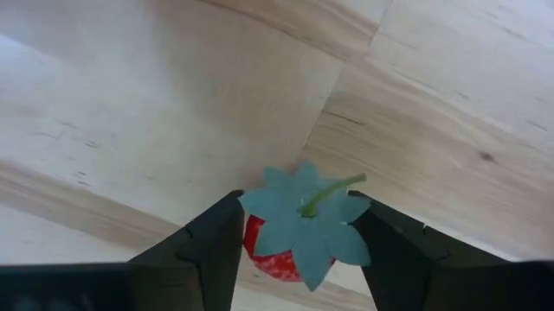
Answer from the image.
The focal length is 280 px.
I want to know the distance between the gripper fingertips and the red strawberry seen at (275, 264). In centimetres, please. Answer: Distance is 2.5 cm.
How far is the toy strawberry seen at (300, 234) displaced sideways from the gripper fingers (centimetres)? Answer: Estimate: 0.2 cm left.
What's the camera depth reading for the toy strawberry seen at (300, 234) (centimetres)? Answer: 9.3 cm or so.
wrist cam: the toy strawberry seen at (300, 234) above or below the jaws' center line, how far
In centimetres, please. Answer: 0.2 cm down in the tool frame.
